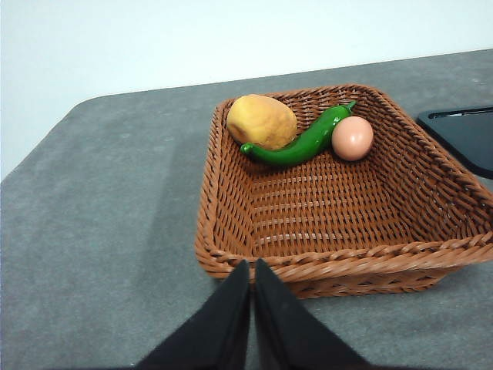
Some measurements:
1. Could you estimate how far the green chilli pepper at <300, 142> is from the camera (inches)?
Around 14.9 in
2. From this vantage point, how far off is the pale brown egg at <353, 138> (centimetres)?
Around 36.0 cm
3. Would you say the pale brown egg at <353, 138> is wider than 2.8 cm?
Yep
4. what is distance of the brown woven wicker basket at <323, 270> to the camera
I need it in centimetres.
Around 19.5 cm
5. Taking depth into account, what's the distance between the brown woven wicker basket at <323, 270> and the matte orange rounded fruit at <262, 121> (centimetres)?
Around 19.2 cm
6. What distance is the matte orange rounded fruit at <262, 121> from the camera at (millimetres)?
Around 349 mm
